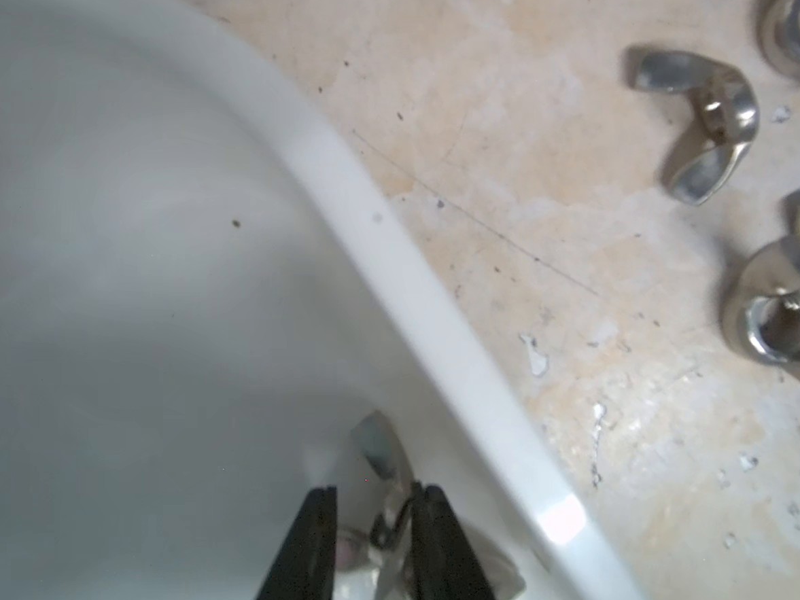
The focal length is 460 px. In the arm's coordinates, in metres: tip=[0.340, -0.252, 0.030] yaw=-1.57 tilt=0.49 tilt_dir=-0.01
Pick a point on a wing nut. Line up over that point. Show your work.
Wing nut: pixel (376, 450)
Spot straight below the gripper: (385, 486)
Offset right in the image ≈ -0.002 m
Offset up in the image ≈ 0.008 m
Image right, in the arm's axes = (cos(yaw), sin(yaw)) = (cos(-1.57), sin(-1.57)) = (0.001, -1.000)
Image up, in the arm's axes = (-sin(yaw), cos(yaw)) = (1.000, 0.001)
Move = offset right * image right + offset up * image up = -0.002 * (0.001, -1.000) + 0.008 * (1.000, 0.001) = (0.008, 0.002) m
Goal = tip + move = (0.340, -0.252) + (0.008, 0.002) = (0.348, -0.250) m
Length of the move = sqrt(0.008^2 + 0.002^2) = 0.008 m
Lined up to begin with (within 0.02 m)? 0.008 < 0.02, so yes
